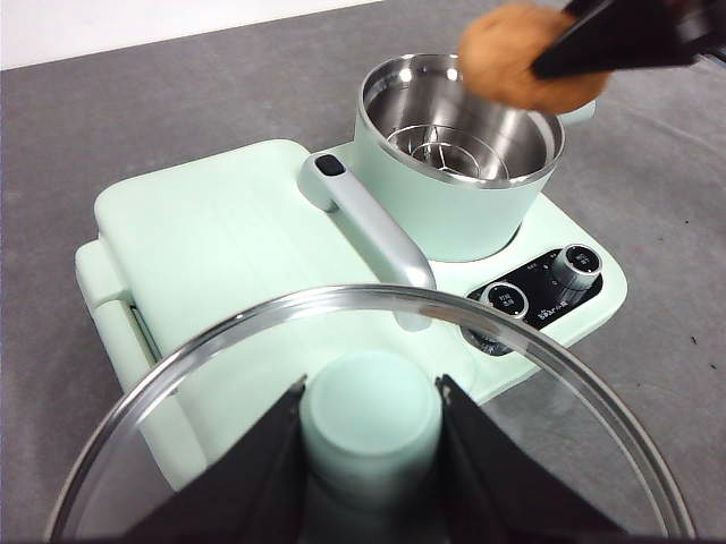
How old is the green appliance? Can't tell from a photo.
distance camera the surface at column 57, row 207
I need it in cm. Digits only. 45.3
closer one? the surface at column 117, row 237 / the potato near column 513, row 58 potato near column 513, row 58
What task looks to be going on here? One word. Cooking
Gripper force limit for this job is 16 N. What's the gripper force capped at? The gripper force is capped at 16 N.
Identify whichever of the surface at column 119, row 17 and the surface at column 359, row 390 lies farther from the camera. surface at column 119, row 17
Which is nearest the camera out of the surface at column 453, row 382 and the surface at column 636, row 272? surface at column 453, row 382
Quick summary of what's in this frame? A mint-green countertop appliance with a flat closed cover, a metal-lined pot and two knobs sits on a dark grey surface, with a clear lid in the foreground and a dark gripper holding an orange-brown lump over the pot.
